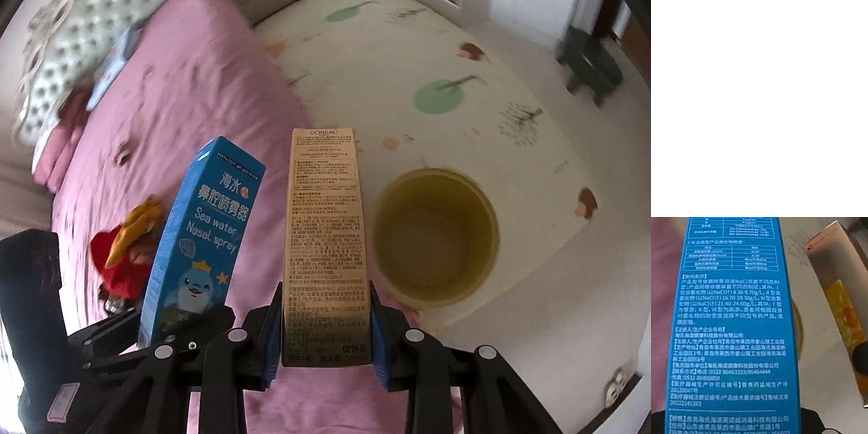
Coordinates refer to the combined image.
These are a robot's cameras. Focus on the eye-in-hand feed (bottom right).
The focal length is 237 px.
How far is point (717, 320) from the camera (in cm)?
8.5
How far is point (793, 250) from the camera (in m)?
0.967
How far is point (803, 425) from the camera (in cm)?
8.5
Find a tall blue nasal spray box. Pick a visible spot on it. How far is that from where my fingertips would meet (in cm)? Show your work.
Where the fingertips would meet: pixel (733, 395), depth ≈ 13.1 cm
Tall blue nasal spray box: pixel (732, 346), depth ≈ 8.1 cm
Ahead = object depth − fingertip depth = 8.1 − 13.1 = -5.0 cm
Right of the fingertips ≈ 0.0 cm
Down from the fingertips ≈ -3.0 cm
Total distance = √(ahead² + right² + down²) = √((-5.0)² + 0.0² + (-3.0)²) = 5.8 cm
